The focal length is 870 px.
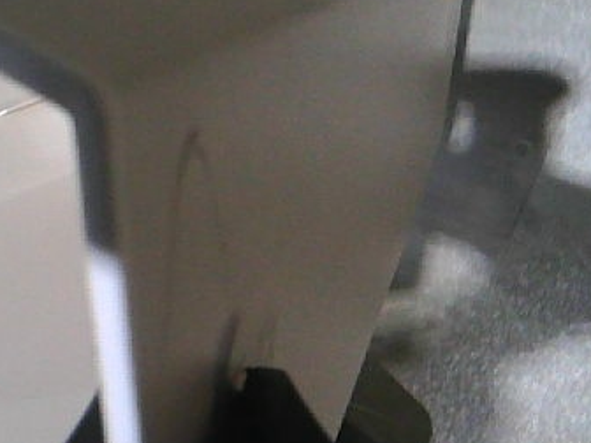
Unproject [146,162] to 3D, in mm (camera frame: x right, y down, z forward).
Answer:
(-13, -5, 76)

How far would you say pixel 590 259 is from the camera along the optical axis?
2.183ft

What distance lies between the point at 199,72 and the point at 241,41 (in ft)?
0.039

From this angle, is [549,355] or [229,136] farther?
[549,355]

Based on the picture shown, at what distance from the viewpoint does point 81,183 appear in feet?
0.229

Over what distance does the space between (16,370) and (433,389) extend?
511mm

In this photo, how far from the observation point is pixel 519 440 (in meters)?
0.701

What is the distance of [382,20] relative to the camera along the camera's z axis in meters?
0.203

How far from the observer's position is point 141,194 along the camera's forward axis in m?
0.075

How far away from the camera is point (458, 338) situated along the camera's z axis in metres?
0.712

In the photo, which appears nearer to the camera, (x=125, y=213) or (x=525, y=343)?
(x=125, y=213)

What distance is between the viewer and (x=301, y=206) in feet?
0.560

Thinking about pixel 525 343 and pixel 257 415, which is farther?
pixel 525 343

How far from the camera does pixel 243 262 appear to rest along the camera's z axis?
111 millimetres

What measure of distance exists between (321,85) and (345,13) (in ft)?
0.062

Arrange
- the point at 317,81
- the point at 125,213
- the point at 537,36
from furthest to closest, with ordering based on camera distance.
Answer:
1. the point at 537,36
2. the point at 317,81
3. the point at 125,213

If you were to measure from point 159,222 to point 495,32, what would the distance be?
0.711m

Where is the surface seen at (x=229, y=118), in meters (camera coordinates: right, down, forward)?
(-0.007, -0.011, 0.095)

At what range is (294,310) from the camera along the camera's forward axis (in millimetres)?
174

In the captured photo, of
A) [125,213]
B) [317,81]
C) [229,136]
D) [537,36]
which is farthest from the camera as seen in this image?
[537,36]

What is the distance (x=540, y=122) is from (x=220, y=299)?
1.932ft

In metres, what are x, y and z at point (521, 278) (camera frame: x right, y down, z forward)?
(0.164, 0.042, 0.669)
